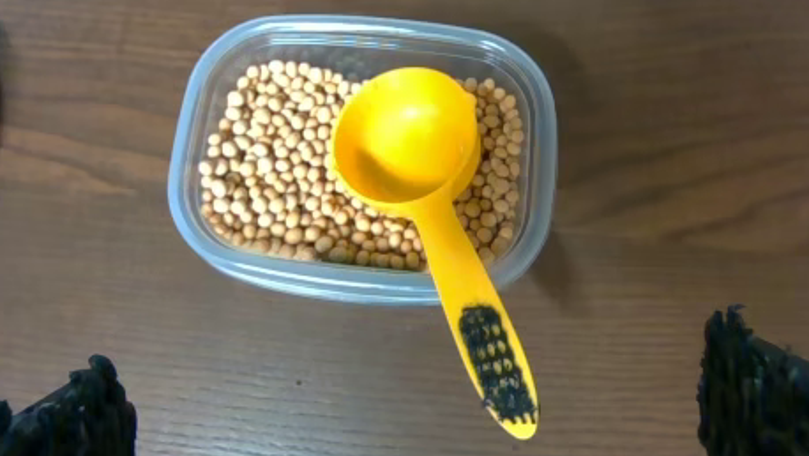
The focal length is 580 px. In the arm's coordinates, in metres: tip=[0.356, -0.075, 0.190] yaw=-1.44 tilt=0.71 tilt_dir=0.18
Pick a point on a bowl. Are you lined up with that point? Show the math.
Bowl: at (361, 46)
Spot straight below the gripper: (410, 374)
Offset right in the picture ≈ -0.021 m
Offset up in the picture ≈ 0.143 m
Picture right, in the arm's axes = (cos(yaw), sin(yaw)) = (cos(-1.44), sin(-1.44)) = (0.130, -0.991)
Picture up, in the arm's axes = (-sin(yaw), cos(yaw)) = (0.991, 0.130)
Move = offset right · picture right + offset up · picture up = -0.021 · (0.130, -0.991) + 0.143 · (0.991, 0.130) = (0.139, 0.039) m
Target = tip + move = (0.356, -0.075) + (0.139, 0.039) = (0.495, -0.036) m
Distance to move = √(0.139² + 0.039²) = 0.144 m
Lined up (within 0.02 m)? 0.144 ≥ 0.02, so no
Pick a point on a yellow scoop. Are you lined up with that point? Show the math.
Yellow scoop: at (405, 136)
Spot straight below the gripper: (410, 374)
Offset right in the picture ≈ -0.001 m
Offset up in the picture ≈ 0.105 m
Picture right, in the arm's axes = (cos(yaw), sin(yaw)) = (cos(-1.44), sin(-1.44)) = (0.130, -0.991)
Picture up, in the arm's axes = (-sin(yaw), cos(yaw)) = (0.991, 0.130)
Move = offset right · picture right + offset up · picture up = -0.001 · (0.130, -0.991) + 0.105 · (0.991, 0.130) = (0.104, 0.015) m
Target = tip + move = (0.356, -0.075) + (0.104, 0.015) = (0.460, -0.060) m
Distance to move = √(0.104² + 0.015²) = 0.105 m
Lined up (within 0.02 m)? 0.105 ≥ 0.02, so no
